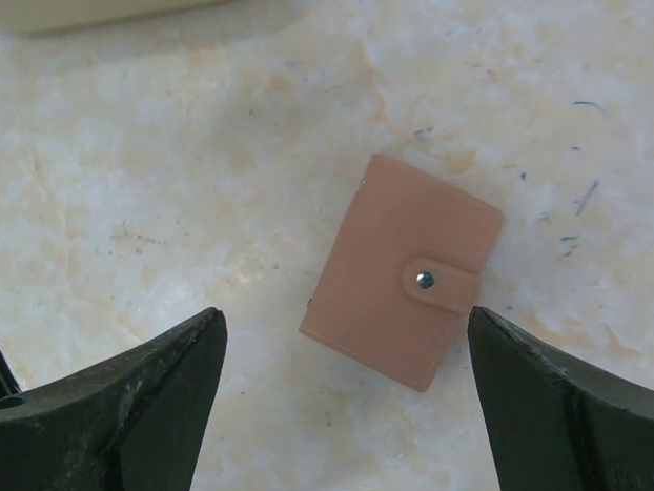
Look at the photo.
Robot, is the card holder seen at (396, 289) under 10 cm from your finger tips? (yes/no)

Yes.

